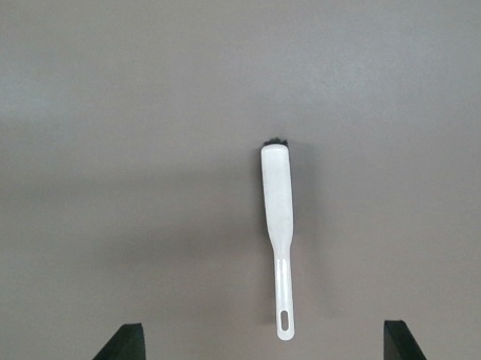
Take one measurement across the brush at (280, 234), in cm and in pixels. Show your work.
Real span ~ 27.9 cm
Opposite edges: (273, 143), (290, 339)
Apparent span = sqrt((290 - 273)**2 + (339 - 143)**2) = 197 px
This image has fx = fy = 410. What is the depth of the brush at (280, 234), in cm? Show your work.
Distance from the camera = focal length * real span / apparent span = 410 * 27.9 / 197 = 58.1 cm
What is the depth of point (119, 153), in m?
0.61
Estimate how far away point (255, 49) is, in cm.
58.4
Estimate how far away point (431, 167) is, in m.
0.61
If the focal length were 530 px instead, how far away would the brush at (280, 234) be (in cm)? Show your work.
Distance from the camera = focal length * real span / apparent span = 530 * 27.9 / 197 = 75.1 cm
